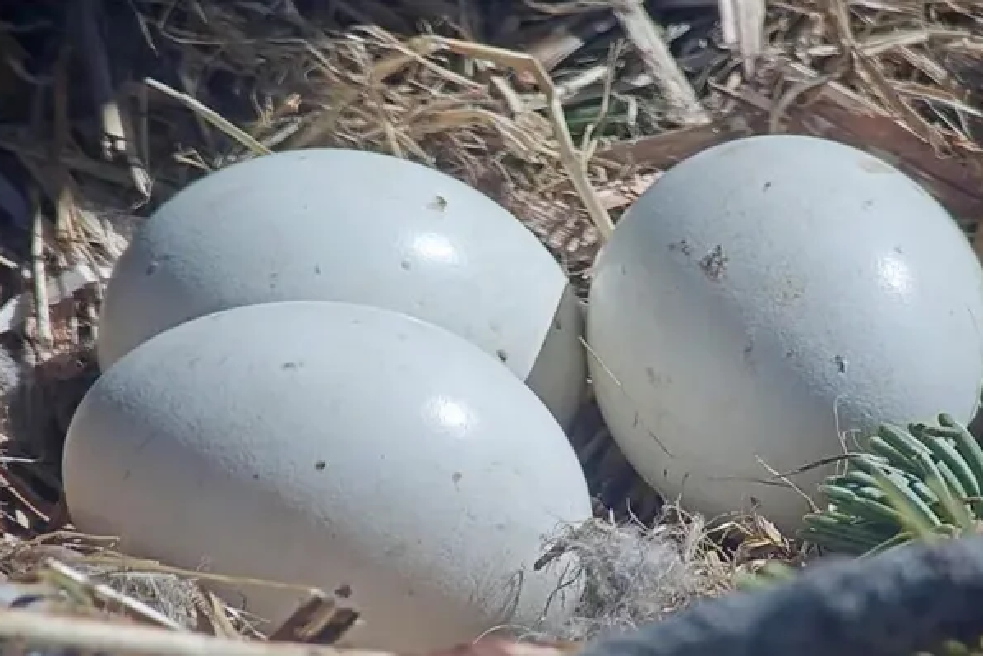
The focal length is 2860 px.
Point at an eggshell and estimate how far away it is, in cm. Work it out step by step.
Pixel: (352, 260)
Opposite edges: (138, 234), (572, 293)
Span in pixels = sqrt((572 - 138)**2 + (293 - 234)**2) = 438 px
Actual span ~ 6.0 cm
Depth = focal length * actual span / span in pixels = 2860 * 6.0 / 438 = 39.2 cm
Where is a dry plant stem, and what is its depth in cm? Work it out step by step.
Pixel: (554, 115)
Opposite edges: (439, 36), (613, 230)
Span in pixels = sqrt((613 - 439)**2 + (230 - 36)**2) = 261 px
Actual span ~ 4.0 cm
Depth = focal length * actual span / span in pixels = 2860 * 4.0 / 261 = 43.8 cm
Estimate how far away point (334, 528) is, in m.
0.35
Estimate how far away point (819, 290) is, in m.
0.38
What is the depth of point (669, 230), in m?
0.39
